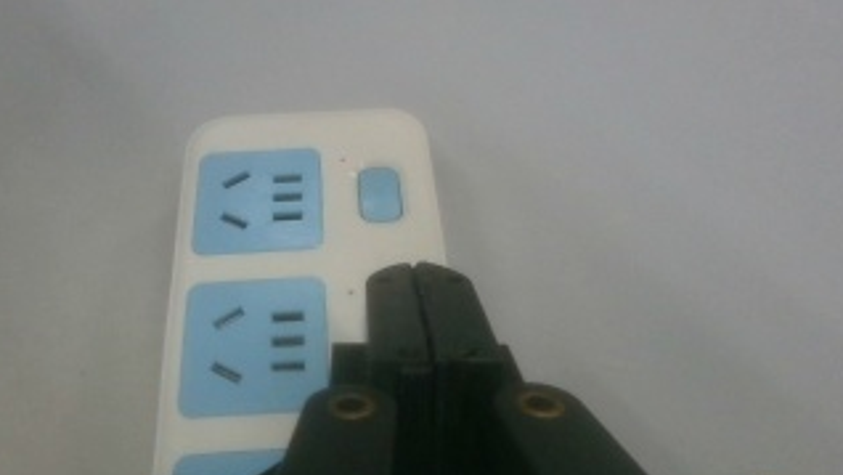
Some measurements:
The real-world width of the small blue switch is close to 1.2 centimetres.
